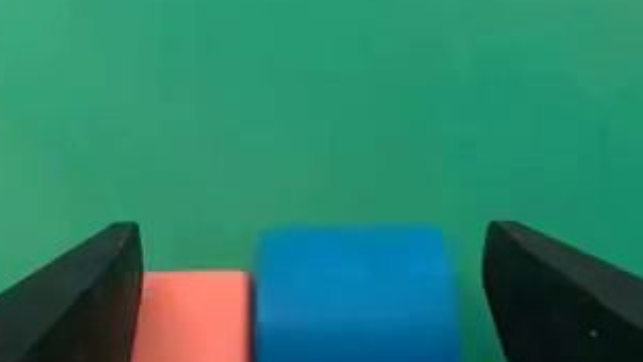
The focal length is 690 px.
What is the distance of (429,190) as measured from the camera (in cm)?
13.4

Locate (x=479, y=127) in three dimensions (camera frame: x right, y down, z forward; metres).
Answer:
(0.031, -0.011, 0.140)

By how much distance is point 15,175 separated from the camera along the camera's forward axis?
0.457 feet

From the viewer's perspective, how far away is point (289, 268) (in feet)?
0.345

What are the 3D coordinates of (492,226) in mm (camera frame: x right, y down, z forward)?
(26, 7, 109)

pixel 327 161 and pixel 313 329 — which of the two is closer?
pixel 313 329

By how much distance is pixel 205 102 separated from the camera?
0.146 meters

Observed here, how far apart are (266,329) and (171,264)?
0.036 m

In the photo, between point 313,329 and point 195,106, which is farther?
point 195,106

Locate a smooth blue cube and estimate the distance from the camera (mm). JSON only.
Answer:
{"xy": [353, 339], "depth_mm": 99}

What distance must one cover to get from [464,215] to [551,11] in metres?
0.055

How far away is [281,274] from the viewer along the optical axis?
0.104 meters

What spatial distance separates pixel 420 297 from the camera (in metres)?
0.100

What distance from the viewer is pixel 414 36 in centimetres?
15.2

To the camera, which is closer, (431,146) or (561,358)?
(561,358)

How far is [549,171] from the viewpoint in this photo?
5.32 inches

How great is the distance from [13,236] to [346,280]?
0.072 meters

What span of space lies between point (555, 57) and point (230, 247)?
3.11 inches
